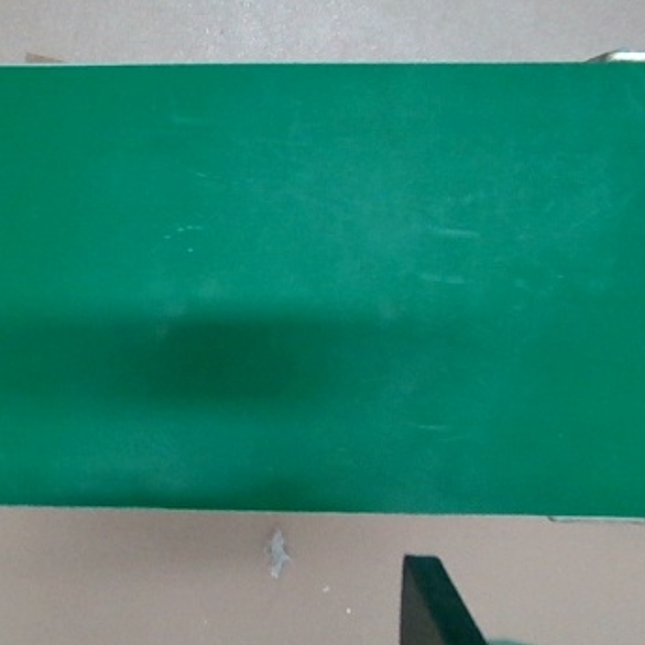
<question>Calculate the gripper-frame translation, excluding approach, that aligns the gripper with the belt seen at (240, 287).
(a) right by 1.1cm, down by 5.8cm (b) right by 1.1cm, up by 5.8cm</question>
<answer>b</answer>
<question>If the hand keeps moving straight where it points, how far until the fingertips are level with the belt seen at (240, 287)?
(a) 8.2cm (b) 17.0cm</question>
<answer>a</answer>
